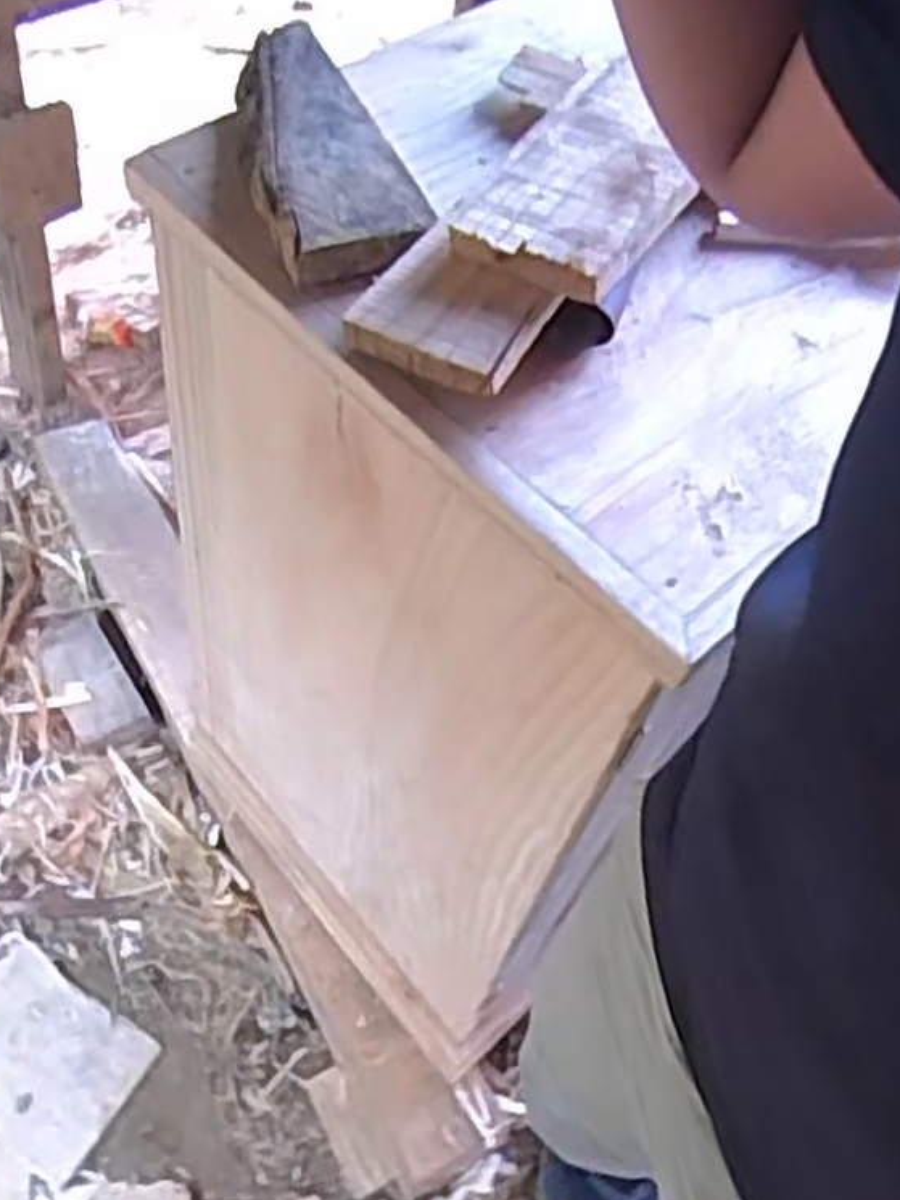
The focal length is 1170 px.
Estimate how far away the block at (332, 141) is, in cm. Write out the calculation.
Opposite edges: (252, 46), (395, 261)
Physical size ≈ 15.9 cm
Size in pixels = √((395 − 252)² + (261 − 46)²) = 258 px
Distance from the camera = focal length × physical size ÷ size in pixels = 1170 × 15.9 ÷ 258 = 72.1 cm
